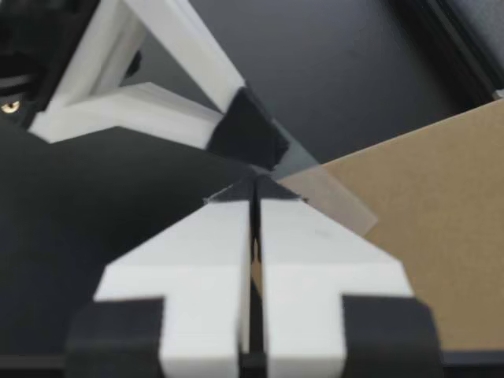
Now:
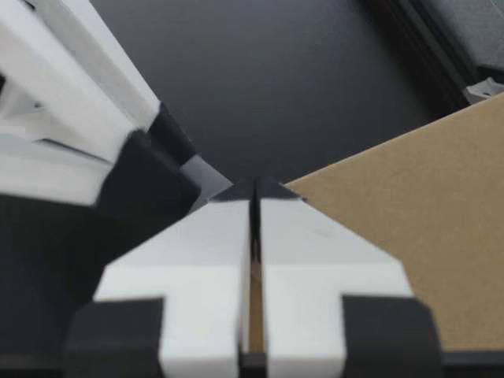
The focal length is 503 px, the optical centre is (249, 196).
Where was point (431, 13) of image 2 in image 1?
[463, 24]
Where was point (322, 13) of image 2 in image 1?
[361, 23]
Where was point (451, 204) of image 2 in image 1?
[490, 175]
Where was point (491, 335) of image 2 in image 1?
out of view
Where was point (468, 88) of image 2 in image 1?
[497, 92]
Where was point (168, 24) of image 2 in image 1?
[221, 29]
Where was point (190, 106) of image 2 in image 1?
hidden
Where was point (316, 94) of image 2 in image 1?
[356, 95]
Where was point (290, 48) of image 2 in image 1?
[332, 53]
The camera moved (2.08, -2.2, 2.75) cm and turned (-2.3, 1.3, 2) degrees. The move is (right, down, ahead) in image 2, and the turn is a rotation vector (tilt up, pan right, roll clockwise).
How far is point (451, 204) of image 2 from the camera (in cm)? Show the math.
In image 1: (490, 175)
Lens distortion: small
With the camera's turn undone = (490, 175) rotated by (2.3, -1.3, -2) degrees = (476, 147)
Disparity in y = 147 - 204 = -57 px
Pixels from centre = 147 - 196 = -49 px
Depth = (focal length × move down - pixels from centre × move ahead) / disparity = (503 × (-2.2) - (-49) × 2.75) / (-57) = (-1106.6 - (-134.75)) / (-57) = -971.85 / (-57) = 17.1 cm
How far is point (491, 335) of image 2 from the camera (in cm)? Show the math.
In image 1: out of view, so can't triangulate
Depth by eye ≈ 15.4 cm
